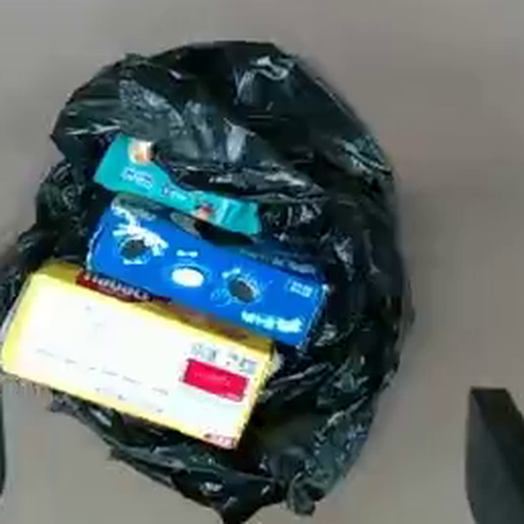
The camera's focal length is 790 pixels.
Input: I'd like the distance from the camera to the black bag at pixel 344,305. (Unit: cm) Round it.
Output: 64 centimetres.
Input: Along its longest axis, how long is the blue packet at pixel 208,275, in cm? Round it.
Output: 18 centimetres.
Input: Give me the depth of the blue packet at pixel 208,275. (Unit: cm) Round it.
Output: 59 centimetres.
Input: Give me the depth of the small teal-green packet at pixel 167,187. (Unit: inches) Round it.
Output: 22 inches.
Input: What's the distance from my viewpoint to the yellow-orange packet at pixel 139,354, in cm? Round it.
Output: 63 centimetres.
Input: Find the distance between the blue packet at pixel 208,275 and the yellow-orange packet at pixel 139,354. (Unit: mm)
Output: 99 millimetres.
